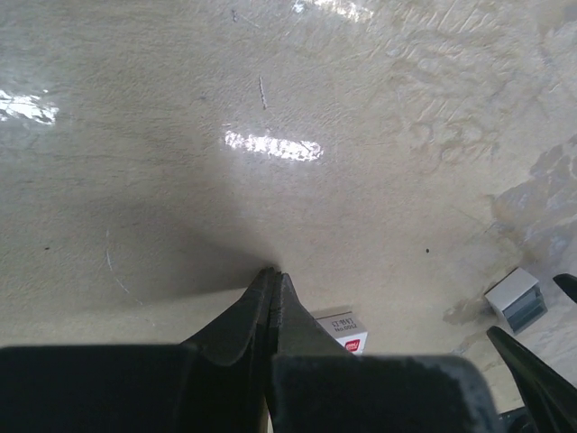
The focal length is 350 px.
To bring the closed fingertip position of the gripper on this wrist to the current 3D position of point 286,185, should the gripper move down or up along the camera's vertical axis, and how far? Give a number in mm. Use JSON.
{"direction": "up", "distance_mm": 37}

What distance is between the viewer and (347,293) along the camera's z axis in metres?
0.177

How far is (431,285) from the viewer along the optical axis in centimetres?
20.1

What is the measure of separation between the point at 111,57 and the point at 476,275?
0.215m

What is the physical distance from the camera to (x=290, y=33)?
0.333ft

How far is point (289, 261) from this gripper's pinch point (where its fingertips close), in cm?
0.9

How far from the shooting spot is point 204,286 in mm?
142

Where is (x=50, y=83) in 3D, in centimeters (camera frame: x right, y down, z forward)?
(-6.2, -3.4, 8.7)

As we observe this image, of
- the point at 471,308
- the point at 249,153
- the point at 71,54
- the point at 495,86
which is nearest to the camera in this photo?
the point at 71,54

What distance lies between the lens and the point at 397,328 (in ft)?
0.703

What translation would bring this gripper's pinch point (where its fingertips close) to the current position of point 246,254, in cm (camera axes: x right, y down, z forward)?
(-1.1, -1.0, -0.8)

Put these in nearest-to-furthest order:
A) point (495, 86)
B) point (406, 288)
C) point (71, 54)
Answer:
1. point (71, 54)
2. point (495, 86)
3. point (406, 288)

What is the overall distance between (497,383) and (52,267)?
15.34 inches

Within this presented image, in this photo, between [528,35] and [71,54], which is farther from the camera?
[528,35]

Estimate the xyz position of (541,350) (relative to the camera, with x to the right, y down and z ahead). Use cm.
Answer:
(23.8, 12.6, 33.5)

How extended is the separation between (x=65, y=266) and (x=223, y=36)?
3.50 inches

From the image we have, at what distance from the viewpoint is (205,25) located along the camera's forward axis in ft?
0.304

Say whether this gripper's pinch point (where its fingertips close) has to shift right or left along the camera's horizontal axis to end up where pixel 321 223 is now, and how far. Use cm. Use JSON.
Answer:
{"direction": "right", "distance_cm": 1.9}

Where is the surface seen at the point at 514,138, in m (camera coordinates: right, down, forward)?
(0.101, -0.037, 0.159)

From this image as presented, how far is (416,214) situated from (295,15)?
4.00 inches

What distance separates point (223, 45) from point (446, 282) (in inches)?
6.93

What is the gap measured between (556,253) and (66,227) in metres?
0.281

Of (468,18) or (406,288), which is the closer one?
(468,18)

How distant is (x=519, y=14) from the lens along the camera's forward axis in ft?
0.410

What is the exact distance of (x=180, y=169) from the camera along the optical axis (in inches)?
4.39

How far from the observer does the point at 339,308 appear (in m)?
0.182

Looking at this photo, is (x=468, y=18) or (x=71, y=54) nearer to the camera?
(x=71, y=54)
